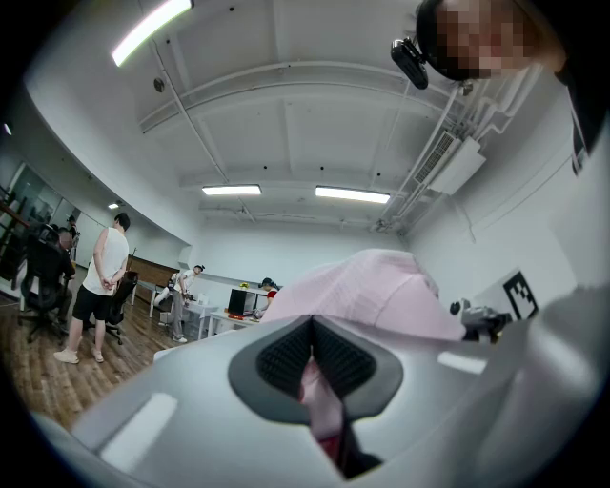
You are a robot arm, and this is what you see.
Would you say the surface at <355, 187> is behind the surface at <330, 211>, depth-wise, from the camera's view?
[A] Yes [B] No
B
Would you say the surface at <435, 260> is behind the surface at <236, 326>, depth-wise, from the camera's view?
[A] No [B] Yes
A
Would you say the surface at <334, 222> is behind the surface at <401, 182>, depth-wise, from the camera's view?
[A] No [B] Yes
B
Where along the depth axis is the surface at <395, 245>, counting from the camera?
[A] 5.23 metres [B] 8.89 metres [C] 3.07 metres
C
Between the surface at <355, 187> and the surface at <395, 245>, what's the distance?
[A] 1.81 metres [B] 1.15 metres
A
